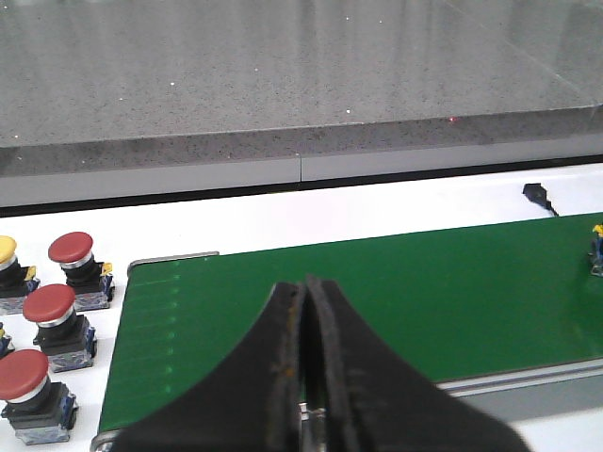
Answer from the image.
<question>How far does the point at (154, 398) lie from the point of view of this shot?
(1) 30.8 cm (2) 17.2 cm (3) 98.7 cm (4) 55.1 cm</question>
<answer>1</answer>
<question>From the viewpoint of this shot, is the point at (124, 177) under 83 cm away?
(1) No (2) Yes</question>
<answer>2</answer>
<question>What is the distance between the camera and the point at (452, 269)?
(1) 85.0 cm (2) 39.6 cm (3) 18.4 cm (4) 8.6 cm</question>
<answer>2</answer>
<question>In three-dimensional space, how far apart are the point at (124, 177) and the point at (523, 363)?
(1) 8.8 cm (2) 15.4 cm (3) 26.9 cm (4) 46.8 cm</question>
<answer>4</answer>
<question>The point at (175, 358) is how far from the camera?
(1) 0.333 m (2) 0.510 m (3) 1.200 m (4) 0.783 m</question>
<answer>1</answer>
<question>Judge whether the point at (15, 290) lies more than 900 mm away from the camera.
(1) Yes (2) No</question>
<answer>2</answer>
